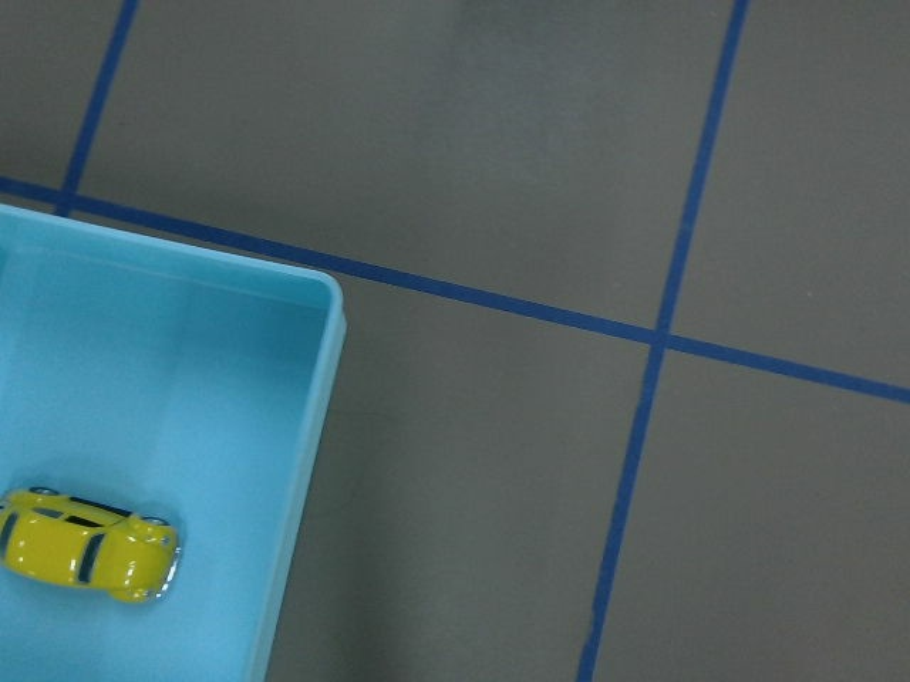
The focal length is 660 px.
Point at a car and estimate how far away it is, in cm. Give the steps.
Pixel: (64, 540)
Opposite edges: (74, 586), (97, 501)
Apparent size = √((97 − 74)² + (586 − 501)²) = 88 px
True size ≈ 5.2 cm
Depth = focal length × true size / apparent size = 660 × 5.2 / 88 = 39.0 cm
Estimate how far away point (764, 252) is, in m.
0.44
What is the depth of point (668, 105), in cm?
44.4
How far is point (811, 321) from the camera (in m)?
0.44
